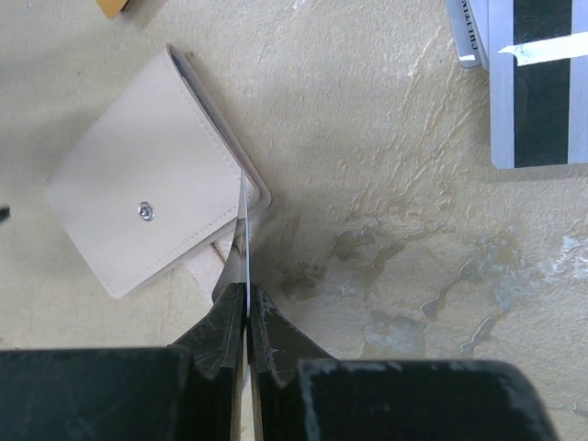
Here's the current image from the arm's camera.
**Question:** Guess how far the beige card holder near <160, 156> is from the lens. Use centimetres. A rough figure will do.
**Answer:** About 17 cm.

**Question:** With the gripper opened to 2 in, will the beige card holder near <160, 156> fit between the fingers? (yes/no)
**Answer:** No.

